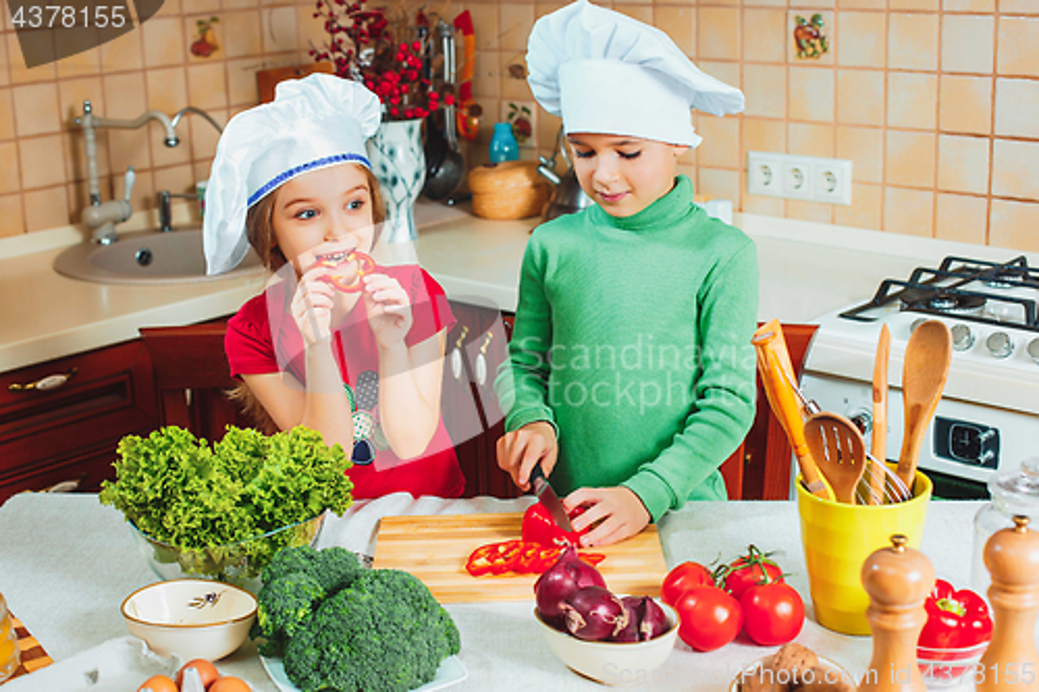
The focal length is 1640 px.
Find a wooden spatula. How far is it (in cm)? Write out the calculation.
Location: (880, 414)
Edges: (875, 503), (884, 325)
Size in the image = sqrt((884 - 875)^2 + (503 - 325)^2) = 178 px
True size ≈ 18.9 cm
Distance = focal length * true size / size in the image = 1640 * 18.9 / 178 = 174.1 cm
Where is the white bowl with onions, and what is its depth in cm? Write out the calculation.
Location: (601, 624)
Edges: (537, 582), (661, 663)
Size in the image = sqrt((661 - 537)^2 + (663 - 582)^2) = 148 px
True size ≈ 15.0 cm
Distance = focal length * true size / size in the image = 1640 * 15.0 / 148 = 166.2 cm
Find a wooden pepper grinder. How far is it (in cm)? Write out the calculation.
Location: (896, 616)
Edges: (892, 690), (900, 535)
Size in the image = sqrt((900 - 892)^2 + (690 - 535)^2) = 155 px
True size ≈ 14.0 cm
Distance = focal length * true size / size in the image = 1640 * 14.0 / 155 = 148.1 cm
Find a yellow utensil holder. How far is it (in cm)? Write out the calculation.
Location: (850, 549)
Edges: (815, 618), (917, 472)
Size in the image = sqrt((917 - 815)^2 + (618 - 472)^2) = 178 px
True size ≈ 18.7 cm
Distance = focal length * true size / size in the image = 1640 * 18.7 / 178 = 172.3 cm
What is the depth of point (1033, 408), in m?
2.497
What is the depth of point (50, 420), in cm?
302.9
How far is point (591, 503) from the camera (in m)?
2.039
